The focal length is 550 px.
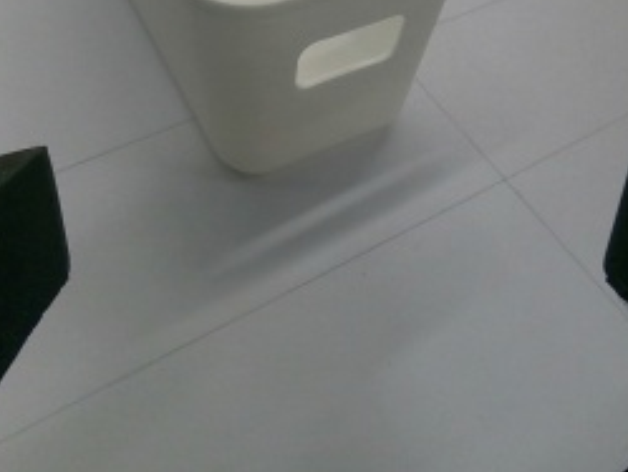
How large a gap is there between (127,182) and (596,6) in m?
0.263

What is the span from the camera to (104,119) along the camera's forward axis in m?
0.237

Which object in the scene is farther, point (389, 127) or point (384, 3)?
point (389, 127)

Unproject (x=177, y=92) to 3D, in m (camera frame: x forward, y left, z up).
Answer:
(0.247, 0.063, 0.066)

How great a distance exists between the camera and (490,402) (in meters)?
0.191

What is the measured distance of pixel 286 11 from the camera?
0.486 ft

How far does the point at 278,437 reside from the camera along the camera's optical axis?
0.181m

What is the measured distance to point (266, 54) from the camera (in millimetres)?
160

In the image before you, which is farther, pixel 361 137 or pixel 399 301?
pixel 361 137

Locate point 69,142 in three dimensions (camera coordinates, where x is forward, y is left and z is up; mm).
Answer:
(230, 105, 40)

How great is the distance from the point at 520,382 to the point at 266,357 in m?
0.090

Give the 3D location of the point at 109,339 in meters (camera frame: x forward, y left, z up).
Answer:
(0.192, 0.072, -0.036)

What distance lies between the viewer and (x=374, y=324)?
202 millimetres

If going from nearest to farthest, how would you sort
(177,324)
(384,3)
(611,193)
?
(384,3) → (177,324) → (611,193)

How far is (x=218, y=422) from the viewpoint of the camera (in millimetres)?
182

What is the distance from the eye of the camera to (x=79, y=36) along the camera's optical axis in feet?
0.853

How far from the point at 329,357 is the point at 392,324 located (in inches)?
1.04

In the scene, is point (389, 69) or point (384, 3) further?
point (389, 69)

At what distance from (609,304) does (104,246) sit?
0.194m

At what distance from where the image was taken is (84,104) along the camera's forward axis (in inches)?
9.46

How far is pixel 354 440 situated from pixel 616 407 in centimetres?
9.2

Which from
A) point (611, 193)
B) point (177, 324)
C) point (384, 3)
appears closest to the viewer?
point (384, 3)

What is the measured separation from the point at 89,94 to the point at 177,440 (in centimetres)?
15.6
